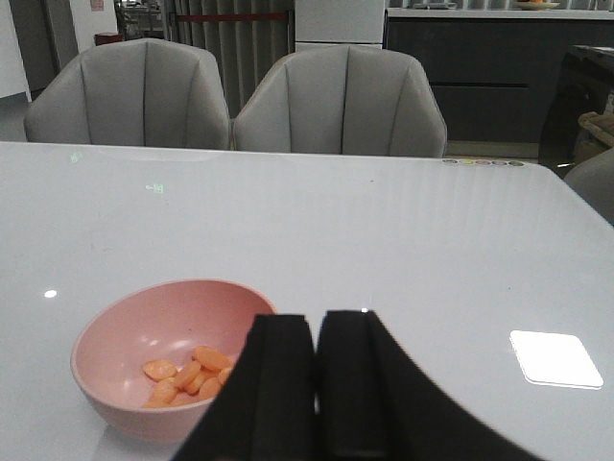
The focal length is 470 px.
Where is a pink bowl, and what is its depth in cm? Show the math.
Location: (167, 319)
Edges: (108, 421), (207, 279)
Span in pixels = sqrt((207 - 108)^2 + (421 - 279)^2) = 173 px
Physical span ≈ 12.5 cm
Distance = focal length * physical span / span in pixels = 470 * 12.5 / 173 = 34.0 cm
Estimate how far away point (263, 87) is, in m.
1.11
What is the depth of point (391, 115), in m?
1.09
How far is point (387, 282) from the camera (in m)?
0.49
